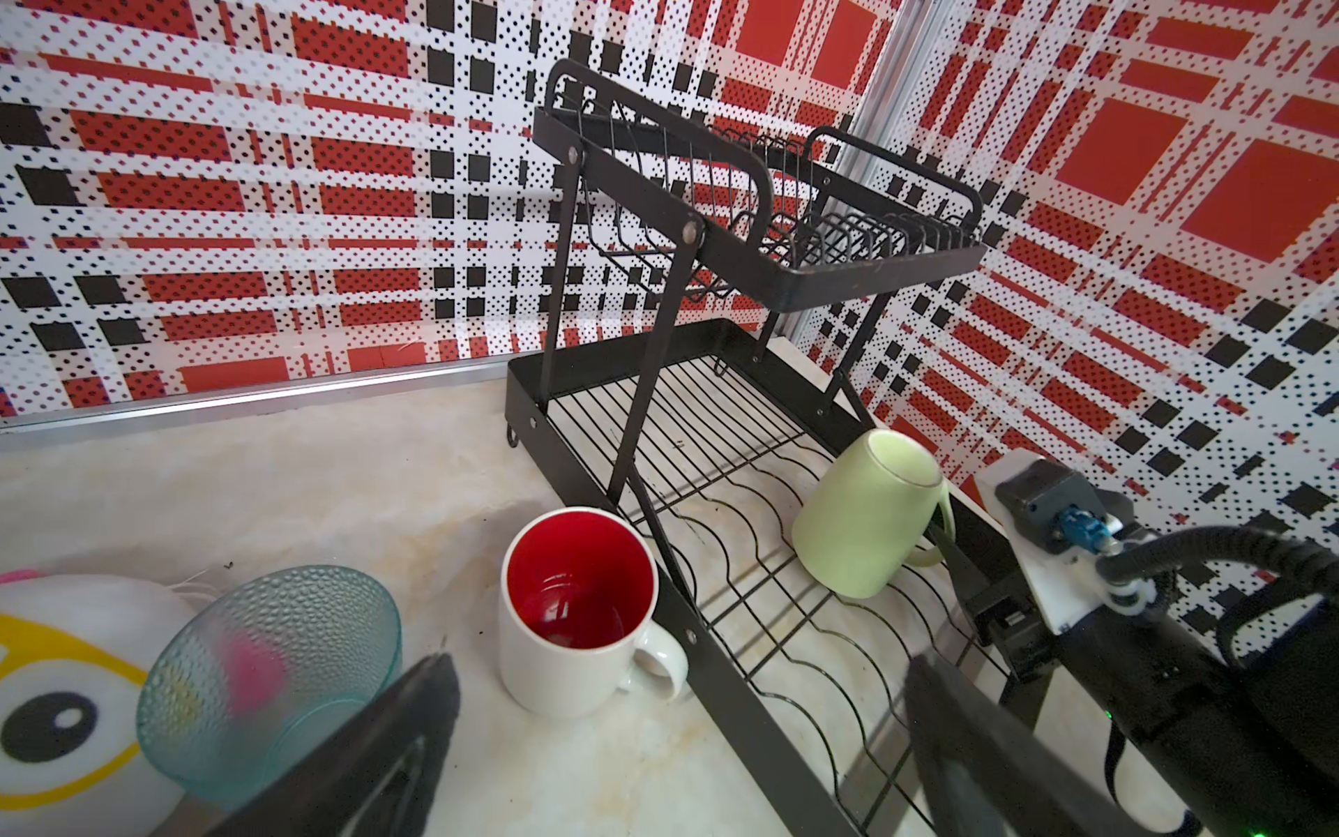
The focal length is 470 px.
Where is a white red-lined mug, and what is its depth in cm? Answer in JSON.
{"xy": [579, 565], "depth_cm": 30.4}
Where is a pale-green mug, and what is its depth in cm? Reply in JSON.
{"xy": [872, 503], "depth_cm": 32.8}
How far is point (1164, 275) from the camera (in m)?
0.441
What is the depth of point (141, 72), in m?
0.281
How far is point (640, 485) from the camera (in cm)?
29.4
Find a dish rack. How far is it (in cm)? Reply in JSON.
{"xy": [671, 413], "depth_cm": 50.6}
